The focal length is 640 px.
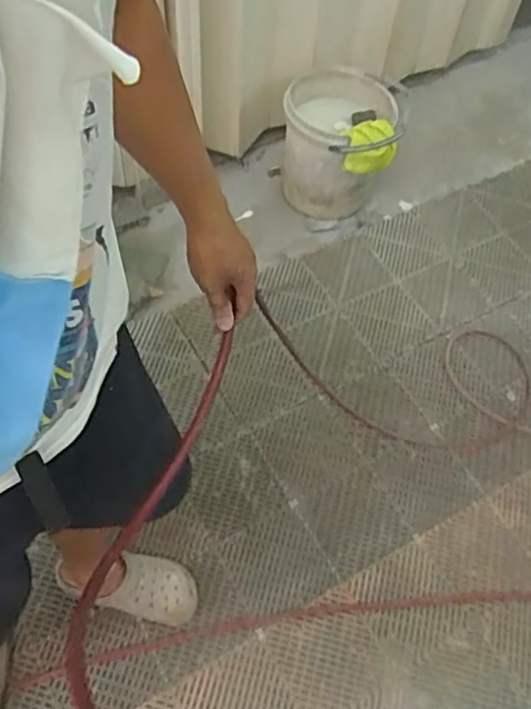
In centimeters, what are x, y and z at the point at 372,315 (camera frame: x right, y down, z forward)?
(28.4, -10.2, 171.8)

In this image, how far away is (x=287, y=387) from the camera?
1.606 meters

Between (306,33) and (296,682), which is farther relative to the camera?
(306,33)

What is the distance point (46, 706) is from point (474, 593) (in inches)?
35.10

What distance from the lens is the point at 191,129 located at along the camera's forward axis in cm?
61.0

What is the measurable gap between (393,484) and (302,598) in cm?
33.1

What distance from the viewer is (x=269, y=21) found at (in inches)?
65.53

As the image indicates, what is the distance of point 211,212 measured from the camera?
0.668 m

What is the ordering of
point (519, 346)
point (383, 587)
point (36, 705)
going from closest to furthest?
1. point (36, 705)
2. point (383, 587)
3. point (519, 346)

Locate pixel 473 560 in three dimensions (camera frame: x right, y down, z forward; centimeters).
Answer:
(45.8, 45.3, 140.7)

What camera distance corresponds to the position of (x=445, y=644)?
132.0cm

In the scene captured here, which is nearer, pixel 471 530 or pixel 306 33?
pixel 471 530

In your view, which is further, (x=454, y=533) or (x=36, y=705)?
(x=454, y=533)

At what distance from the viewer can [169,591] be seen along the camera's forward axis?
4.125ft

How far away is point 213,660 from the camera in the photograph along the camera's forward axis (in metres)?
1.260

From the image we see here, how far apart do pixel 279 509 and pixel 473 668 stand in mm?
509

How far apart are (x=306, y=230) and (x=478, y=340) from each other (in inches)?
23.08

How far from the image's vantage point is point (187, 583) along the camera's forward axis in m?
1.281

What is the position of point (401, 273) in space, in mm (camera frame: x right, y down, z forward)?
(374, -223, 1783)

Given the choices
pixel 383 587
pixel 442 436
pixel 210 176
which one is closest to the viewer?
pixel 210 176

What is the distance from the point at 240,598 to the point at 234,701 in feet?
0.634

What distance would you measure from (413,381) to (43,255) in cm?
139.5

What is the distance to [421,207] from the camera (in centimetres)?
191.9
